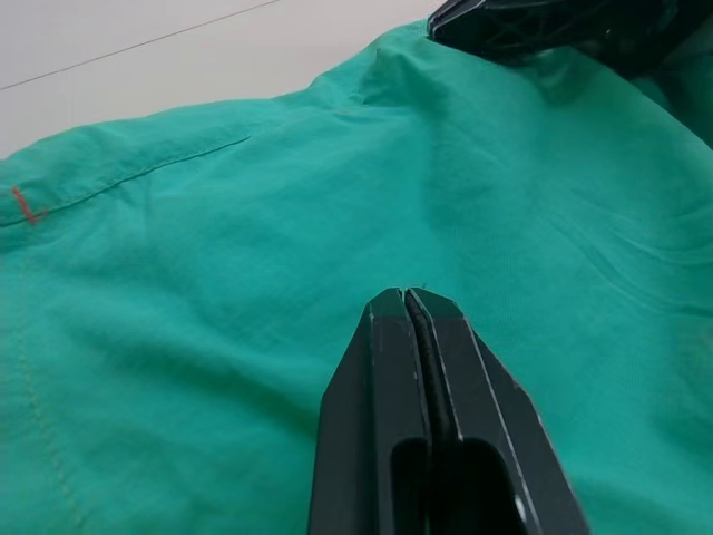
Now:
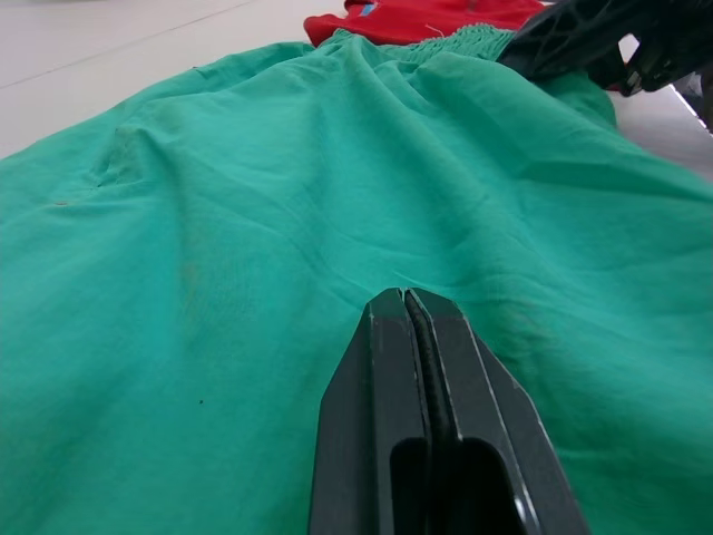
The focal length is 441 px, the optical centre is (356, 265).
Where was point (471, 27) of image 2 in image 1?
out of view
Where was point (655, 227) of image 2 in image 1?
out of view
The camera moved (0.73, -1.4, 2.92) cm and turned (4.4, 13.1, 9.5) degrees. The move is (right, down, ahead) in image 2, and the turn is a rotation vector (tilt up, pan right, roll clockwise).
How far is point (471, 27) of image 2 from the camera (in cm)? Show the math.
Same point in image 1: out of view, so can't triangulate
Depth ≈ 23.2 cm
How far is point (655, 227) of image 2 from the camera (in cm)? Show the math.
Same point in image 1: out of view, so can't triangulate
Depth ≈ 11.8 cm
